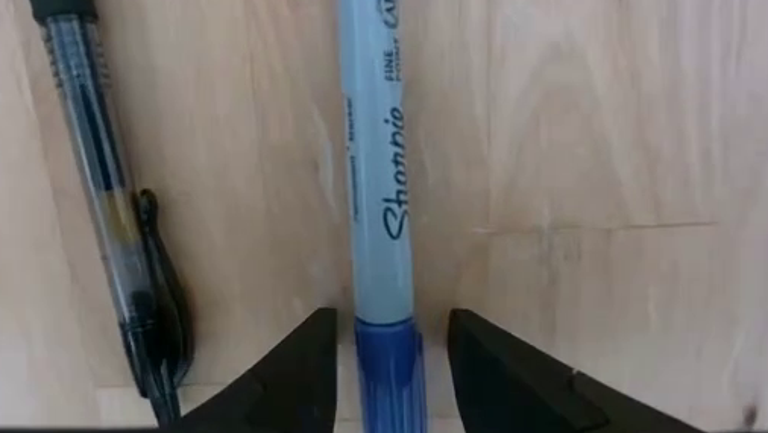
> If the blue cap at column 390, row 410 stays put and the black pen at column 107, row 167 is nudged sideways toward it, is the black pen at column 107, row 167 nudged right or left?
Right.
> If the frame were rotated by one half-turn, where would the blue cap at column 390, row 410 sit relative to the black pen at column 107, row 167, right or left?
Left.
